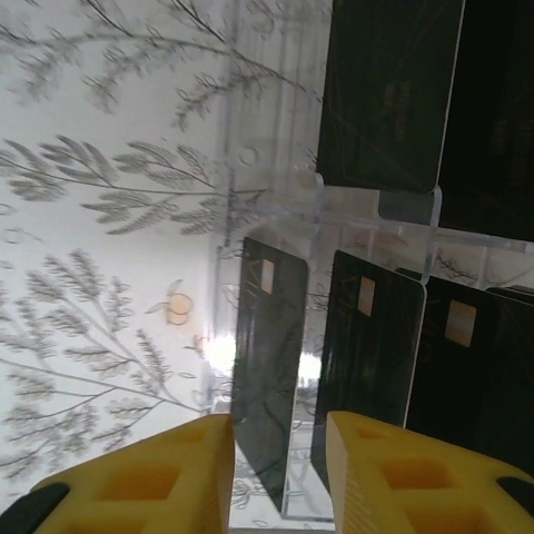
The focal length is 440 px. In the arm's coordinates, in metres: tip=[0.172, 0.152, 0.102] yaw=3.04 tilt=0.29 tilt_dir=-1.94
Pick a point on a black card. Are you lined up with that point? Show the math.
Black card: at (274, 277)
Where the gripper would land: (265, 342)
Gap right in the image ≈ 0.004 m
Gap up in the image ≈ 0.022 m
Image right, in the arm's axes = (cos(yaw), sin(yaw)) = (cos(3.04), sin(3.04)) = (-0.995, 0.101)
Image up, in the arm's axes = (-sin(yaw), cos(yaw)) = (-0.101, -0.995)
Move = gap right · image right + gap up · image up = 0.004 · (-0.995, 0.101) + 0.022 · (-0.101, -0.995) = (-0.006, -0.021) m
Target = tip + move = (0.172, 0.152) + (-0.006, -0.021) = (0.166, 0.131) m
Length of the move = √((-0.006)² + (-0.021)²) = 0.022 m
Lined up (within 0.02 m)? 0.022 ≥ 0.02, so no
